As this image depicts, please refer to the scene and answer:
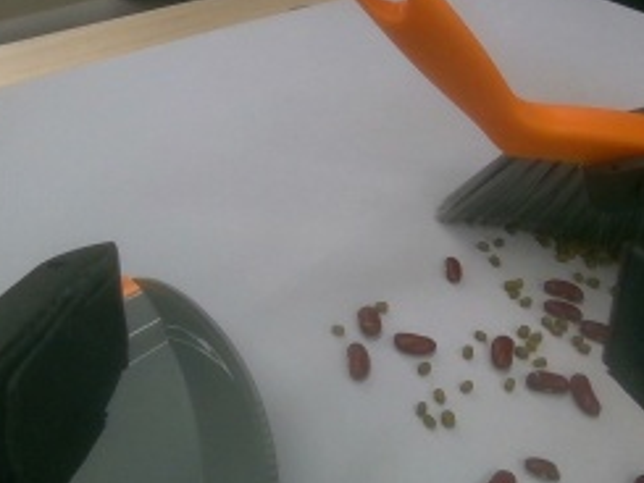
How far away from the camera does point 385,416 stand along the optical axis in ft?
0.67

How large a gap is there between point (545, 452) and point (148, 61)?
326 mm

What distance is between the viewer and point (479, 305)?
0.25 m

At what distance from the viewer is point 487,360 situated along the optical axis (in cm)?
22.8

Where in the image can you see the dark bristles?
[592,200]

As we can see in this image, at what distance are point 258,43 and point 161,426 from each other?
30.4 centimetres

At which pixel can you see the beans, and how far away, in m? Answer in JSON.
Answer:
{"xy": [524, 353], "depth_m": 0.229}

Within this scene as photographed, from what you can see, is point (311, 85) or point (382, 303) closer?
point (382, 303)

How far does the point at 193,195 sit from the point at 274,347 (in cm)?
10.0

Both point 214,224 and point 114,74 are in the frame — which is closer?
point 214,224

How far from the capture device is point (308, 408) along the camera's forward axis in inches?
8.03

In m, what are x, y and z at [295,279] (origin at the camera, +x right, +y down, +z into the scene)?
(-0.012, 0.017, 0.249)

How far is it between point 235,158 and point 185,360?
13.6cm

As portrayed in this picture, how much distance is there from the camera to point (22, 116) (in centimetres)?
31.8

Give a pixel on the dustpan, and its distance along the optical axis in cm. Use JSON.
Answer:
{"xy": [185, 442], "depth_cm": 18.9}

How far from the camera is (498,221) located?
28.6 centimetres

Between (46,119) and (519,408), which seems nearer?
(519,408)

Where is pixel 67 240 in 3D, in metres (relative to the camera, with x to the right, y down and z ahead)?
(-0.114, -0.001, 0.253)

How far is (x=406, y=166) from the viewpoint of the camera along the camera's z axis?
319 millimetres

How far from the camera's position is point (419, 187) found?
30.6 cm
